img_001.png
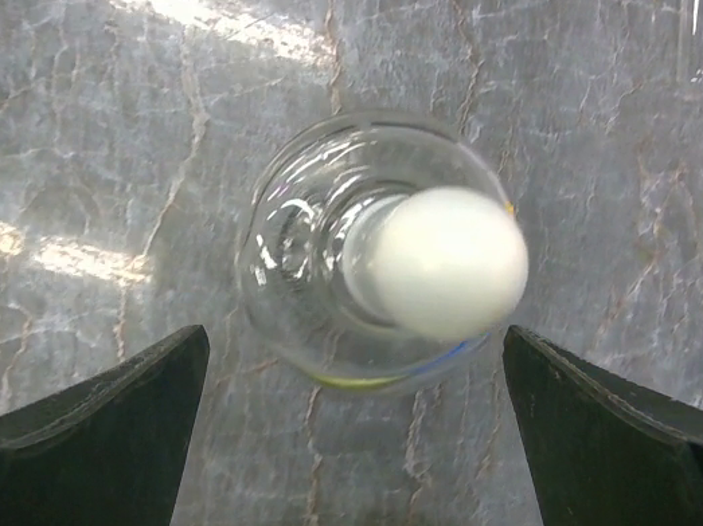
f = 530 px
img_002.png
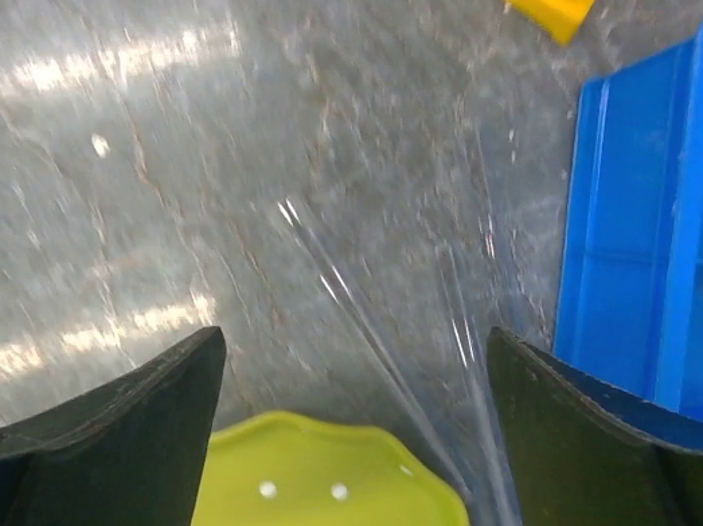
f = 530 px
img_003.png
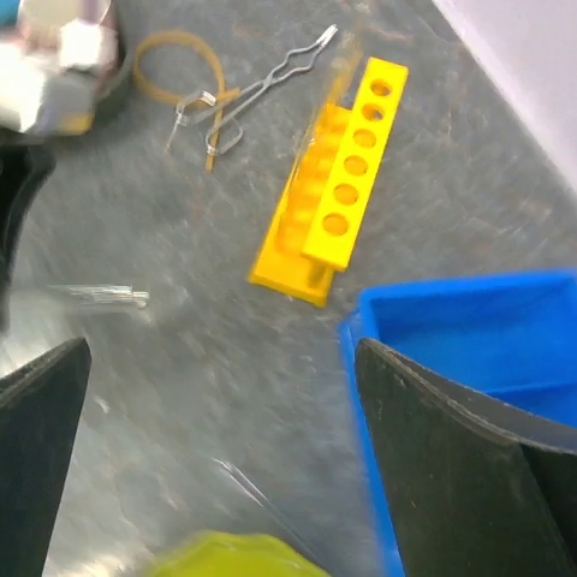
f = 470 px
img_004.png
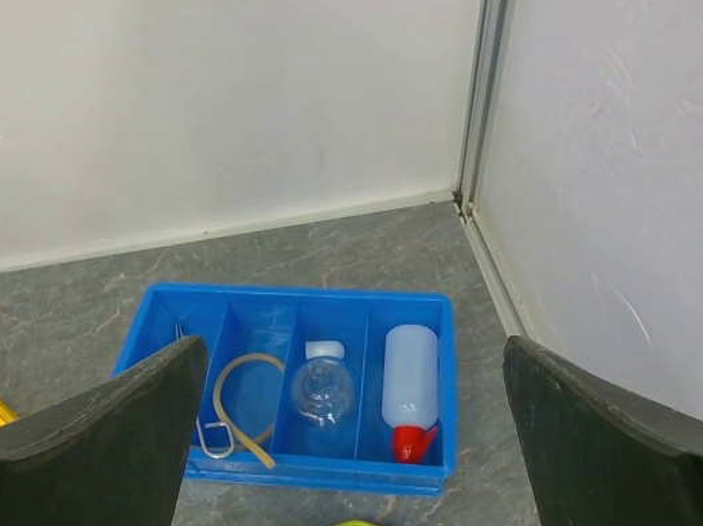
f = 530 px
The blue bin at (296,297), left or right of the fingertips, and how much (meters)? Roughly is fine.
left: 0.07 m
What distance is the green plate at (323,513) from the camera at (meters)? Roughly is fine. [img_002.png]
0.26 m
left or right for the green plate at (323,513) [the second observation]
left
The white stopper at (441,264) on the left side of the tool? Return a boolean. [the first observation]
false
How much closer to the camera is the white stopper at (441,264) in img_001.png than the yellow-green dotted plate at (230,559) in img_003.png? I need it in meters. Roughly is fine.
0.29 m
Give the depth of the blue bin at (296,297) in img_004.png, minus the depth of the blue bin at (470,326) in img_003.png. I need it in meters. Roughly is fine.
0.13 m
